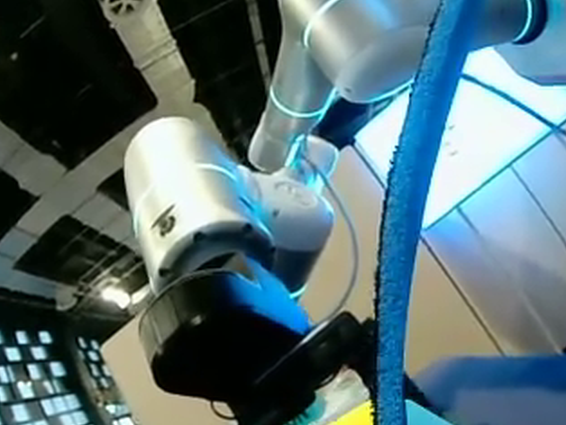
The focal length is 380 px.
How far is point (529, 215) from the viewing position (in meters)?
1.995

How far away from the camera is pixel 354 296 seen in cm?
210.3

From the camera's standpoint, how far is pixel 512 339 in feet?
5.795

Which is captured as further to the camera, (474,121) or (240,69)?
(240,69)

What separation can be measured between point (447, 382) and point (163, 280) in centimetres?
59.9

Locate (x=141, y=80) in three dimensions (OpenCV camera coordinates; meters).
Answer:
(-1.776, -1.579, 4.188)

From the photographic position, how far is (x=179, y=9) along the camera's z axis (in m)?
3.811

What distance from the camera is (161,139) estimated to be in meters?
0.338

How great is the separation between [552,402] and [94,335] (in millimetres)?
7472

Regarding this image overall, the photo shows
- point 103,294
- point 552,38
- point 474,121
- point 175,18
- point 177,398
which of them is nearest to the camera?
point 552,38

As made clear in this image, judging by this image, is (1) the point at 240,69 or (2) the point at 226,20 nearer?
(2) the point at 226,20

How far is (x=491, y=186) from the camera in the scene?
6.894 feet

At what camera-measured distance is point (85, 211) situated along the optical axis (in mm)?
5128

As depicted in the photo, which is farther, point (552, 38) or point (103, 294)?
point (103, 294)

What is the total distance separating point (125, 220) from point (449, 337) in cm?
528.6

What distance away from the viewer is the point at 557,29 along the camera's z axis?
0.363 m

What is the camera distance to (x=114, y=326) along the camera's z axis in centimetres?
645.9

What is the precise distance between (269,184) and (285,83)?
0.169 m

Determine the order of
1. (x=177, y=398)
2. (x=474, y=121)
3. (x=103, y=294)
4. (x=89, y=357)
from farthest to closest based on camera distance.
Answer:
(x=103, y=294)
(x=89, y=357)
(x=177, y=398)
(x=474, y=121)

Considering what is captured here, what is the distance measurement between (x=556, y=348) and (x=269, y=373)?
224.7 cm

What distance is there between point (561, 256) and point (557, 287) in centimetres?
20.1

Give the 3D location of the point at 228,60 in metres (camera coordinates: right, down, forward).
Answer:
(-0.797, -1.937, 4.624)

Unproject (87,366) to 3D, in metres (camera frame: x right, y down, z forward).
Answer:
(-3.801, 2.573, 5.979)
